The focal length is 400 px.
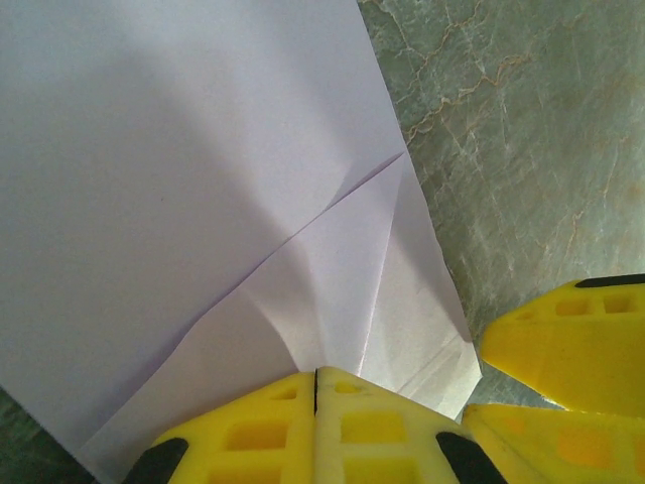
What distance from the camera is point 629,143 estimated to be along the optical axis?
0.25m

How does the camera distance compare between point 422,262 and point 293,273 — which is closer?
point 293,273

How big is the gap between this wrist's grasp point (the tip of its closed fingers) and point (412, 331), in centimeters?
3.9

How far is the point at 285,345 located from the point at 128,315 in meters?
0.04

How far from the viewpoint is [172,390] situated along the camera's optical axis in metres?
0.07

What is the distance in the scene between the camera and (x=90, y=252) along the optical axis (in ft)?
0.21

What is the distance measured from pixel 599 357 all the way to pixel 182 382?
0.12 metres

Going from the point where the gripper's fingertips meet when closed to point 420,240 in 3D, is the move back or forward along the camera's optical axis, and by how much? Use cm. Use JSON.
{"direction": "forward", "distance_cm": 2.5}

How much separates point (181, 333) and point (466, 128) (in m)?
0.11

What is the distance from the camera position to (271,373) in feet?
0.29

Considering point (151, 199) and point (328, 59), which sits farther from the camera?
point (328, 59)

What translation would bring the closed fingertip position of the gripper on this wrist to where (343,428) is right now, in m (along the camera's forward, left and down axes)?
(-0.025, -0.003, -0.003)

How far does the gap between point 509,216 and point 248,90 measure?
0.12 meters

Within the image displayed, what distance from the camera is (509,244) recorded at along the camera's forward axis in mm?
155

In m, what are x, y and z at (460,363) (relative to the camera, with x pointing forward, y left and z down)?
(0.139, -0.050, 0.042)

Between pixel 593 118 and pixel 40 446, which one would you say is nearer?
pixel 40 446

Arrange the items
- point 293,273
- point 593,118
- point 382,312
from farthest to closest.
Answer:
1. point 593,118
2. point 382,312
3. point 293,273

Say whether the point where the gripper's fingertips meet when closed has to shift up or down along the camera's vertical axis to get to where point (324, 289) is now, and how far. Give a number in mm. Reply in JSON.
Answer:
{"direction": "up", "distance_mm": 23}

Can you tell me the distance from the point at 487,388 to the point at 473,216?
0.228ft

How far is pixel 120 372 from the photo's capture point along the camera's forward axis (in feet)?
0.22

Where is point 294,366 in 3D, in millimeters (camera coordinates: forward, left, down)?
(91, 5, 28)

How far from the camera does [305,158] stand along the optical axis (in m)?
0.09

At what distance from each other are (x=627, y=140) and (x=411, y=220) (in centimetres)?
22.0

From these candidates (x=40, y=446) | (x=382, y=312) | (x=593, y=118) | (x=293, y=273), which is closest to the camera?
(x=40, y=446)

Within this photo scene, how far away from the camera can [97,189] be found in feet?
0.21

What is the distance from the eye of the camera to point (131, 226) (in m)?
0.07

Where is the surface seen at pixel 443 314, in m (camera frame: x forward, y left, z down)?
(0.130, -0.041, 0.023)
